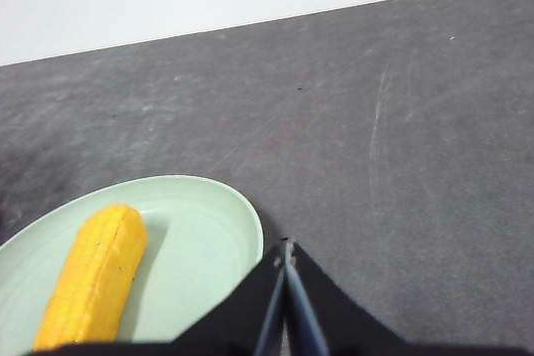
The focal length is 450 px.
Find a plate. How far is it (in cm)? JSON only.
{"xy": [205, 231], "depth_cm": 32.4}
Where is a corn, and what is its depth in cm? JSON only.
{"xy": [84, 307], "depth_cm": 24.2}
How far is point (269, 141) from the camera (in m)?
0.425
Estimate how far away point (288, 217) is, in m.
0.331
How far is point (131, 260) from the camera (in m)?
0.295
